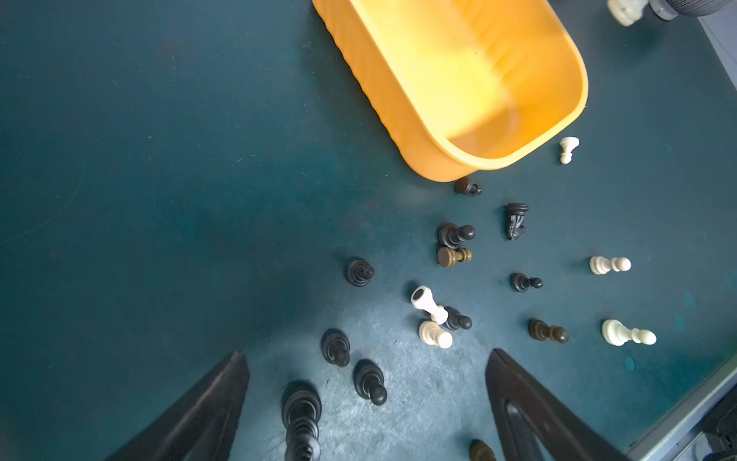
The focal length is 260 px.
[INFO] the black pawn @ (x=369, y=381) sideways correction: Right: 0.3 centimeters
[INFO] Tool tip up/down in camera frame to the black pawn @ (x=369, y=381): Down
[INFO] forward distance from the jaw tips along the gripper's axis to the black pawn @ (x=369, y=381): 4.7 centimeters
